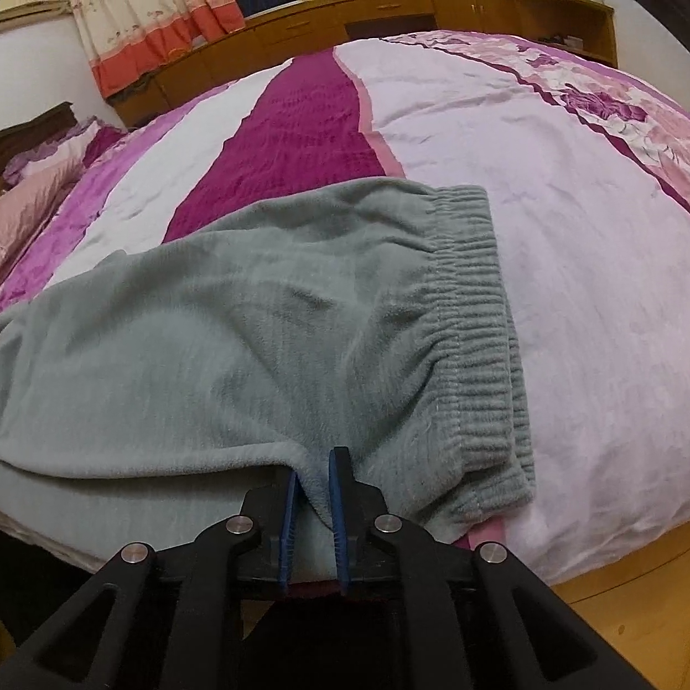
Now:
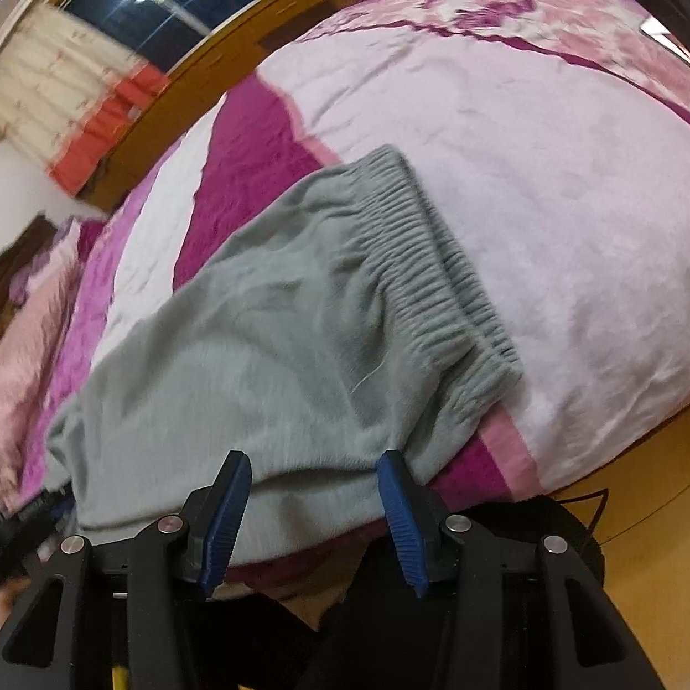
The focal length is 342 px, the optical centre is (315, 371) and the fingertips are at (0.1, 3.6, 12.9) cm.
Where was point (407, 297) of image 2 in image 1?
[460, 385]
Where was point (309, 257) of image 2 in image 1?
[347, 273]
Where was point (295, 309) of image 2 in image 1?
[313, 331]
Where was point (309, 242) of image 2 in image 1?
[351, 254]
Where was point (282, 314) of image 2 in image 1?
[296, 330]
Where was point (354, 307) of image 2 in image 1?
[394, 370]
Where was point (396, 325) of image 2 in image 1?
[435, 409]
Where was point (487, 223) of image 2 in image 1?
[550, 322]
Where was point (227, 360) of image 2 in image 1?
[208, 347]
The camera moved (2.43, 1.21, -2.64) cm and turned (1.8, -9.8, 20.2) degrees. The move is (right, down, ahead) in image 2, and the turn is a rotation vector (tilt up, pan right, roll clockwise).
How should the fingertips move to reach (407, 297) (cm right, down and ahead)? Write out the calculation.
Match in image 1: (460, 385)
Lens distortion: small
Corrected for the turn = (460, 385) rotated by (-1.8, 9.8, -20.2) degrees = (531, 331)
Disparity in x = 531 − 407 = 124 px
Pixels from centre = 531 − 315 = 216 px
Depth = (focal length × move right − pixels from centre × move ahead) / disparity = (342 × 2.43 − 216 × (-2.64)) / 124 = (831.06 − (-570.24)) / 124 = 1401.3 / 124 = 11.3 cm
Right of the camera ≈ 3.2 cm
Down from the camera ≈ -2.5 cm
Offset = (right, down, depth) − fingertips = (3.2, -2.5, 11.3) − (0.1, 3.6, 12.9) = (3.1, -6.1, -1.6) cm
If I closed now, would that point be between the fingertips? no
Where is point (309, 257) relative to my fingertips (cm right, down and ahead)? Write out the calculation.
Match in image 1: (347, 273)
Lens distortion: small
Corrected for the turn = (347, 273) rotated by (-1.8, 9.8, -20.2) degrees = (371, 267)
Disparity in x = 371 − 309 = 62 px
Pixels from centre = 371 − 315 = 56 px
Depth = (focal length × move right − pixels from centre × move ahead) / disparity = (342 × 2.43 − 56 × (-2.64)) / 62 = (831.06 − (-147.84)) / 62 = 978.9 / 62 = 15.8 cm
Right of the camera ≈ -0.3 cm
Down from the camera ≈ -5.5 cm
Offset = (right, down, depth) − fingertips = (-0.3, -5.5, 15.8) − (0.1, 3.6, 12.9) = (-0.4, -9.1, 2.9) cm
If I closed now, would that point be between the fingertips? no
